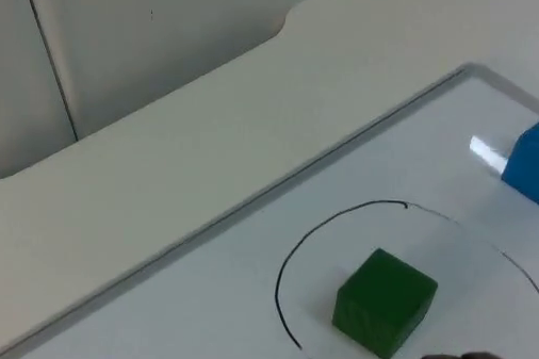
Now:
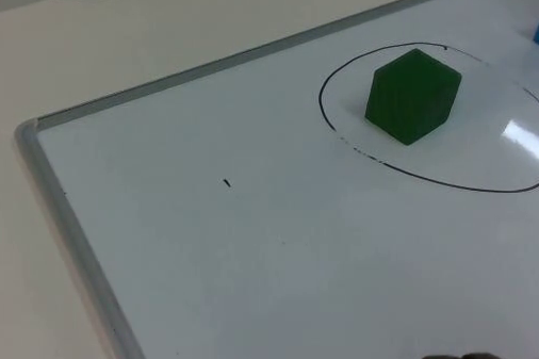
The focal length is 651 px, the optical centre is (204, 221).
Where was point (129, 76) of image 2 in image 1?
[51, 295]
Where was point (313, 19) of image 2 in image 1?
[253, 179]
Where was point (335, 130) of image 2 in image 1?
[301, 348]
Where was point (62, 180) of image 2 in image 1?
out of view
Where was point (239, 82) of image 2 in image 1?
[181, 287]
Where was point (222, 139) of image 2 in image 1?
out of view
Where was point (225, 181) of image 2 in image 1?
out of view
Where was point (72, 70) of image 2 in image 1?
out of view
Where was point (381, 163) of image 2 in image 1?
out of view
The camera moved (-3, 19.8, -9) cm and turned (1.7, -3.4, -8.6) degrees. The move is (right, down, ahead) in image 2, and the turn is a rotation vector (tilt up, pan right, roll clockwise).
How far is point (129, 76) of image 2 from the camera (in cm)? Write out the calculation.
Same point in image 1: (51, 295)
Lens distortion: small
Corrected for the turn = (51, 295) rotated by (-1.7, 3.4, 8.6) degrees = (80, 293)
Parallax in y = 293 − 76 = 217 px
Pixels from centre = 293 − 221 = 72 px
Depth = (focal length × move down − pixels from centre × move ahead) ÷ parallax = (651 × 19.8 − 72 × (-9)) ÷ 217 = (12889.8 − (-648)) ÷ 217 = 13537.8 ÷ 217 = 62.4 cm
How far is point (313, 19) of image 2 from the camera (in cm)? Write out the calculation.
Same point in image 1: (253, 179)
Lens distortion: small
Corrected for the turn = (253, 179) rotated by (-1.7, 3.4, 8.6) degrees = (296, 209)
Parallax in y = 209 − 19 = 190 px
Pixels from centre = 209 − 221 = -12 px
Depth = (focal length × move down − pixels from centre × move ahead) ÷ parallax = (651 × 19.8 − (-12) × (-9)) ÷ 190 = (12889.8 − 108) ÷ 190 = 12781.8 ÷ 190 = 67.3 cm
